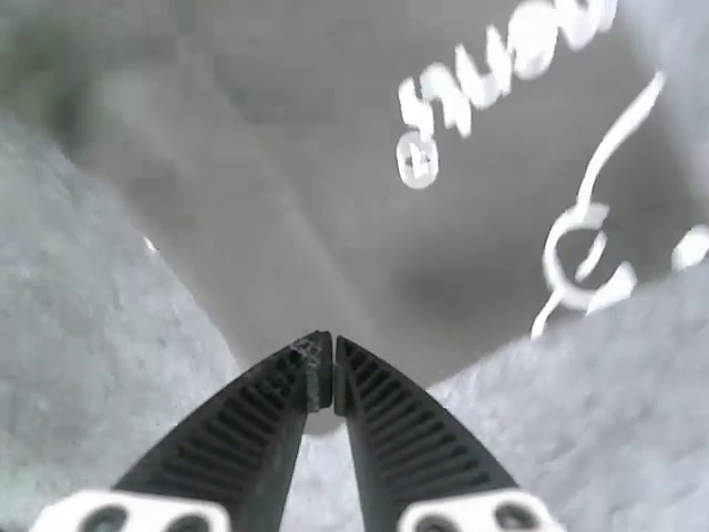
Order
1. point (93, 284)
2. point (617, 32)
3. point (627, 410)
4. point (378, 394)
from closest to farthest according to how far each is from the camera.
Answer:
1. point (378, 394)
2. point (617, 32)
3. point (93, 284)
4. point (627, 410)

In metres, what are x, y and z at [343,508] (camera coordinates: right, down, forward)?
(-0.010, 0.111, 0.231)

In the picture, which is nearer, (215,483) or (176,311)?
(215,483)

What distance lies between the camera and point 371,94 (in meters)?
0.16

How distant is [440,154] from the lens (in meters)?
0.16

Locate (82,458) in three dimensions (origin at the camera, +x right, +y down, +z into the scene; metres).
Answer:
(-0.123, 0.084, 0.218)

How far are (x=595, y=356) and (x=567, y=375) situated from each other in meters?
0.01

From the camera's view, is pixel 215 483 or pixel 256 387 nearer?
pixel 215 483

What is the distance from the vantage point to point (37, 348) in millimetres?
194

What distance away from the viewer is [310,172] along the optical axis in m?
0.17

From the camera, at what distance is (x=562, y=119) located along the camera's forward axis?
15.8 centimetres

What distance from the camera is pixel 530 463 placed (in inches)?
8.57

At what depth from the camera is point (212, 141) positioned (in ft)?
0.53

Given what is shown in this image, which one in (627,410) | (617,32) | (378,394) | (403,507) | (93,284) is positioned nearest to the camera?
(403,507)

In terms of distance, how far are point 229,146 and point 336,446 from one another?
130 mm

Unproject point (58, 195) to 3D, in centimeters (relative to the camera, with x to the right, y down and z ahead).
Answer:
(-10.3, -2.4, 16.9)

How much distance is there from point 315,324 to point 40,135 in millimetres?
110

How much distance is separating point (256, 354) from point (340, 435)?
5.2cm

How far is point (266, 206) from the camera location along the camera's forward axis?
0.17m

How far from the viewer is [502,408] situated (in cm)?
20.5

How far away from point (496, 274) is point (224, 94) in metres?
0.11

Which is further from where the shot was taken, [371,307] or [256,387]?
[371,307]

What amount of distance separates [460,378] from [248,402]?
11.5 centimetres
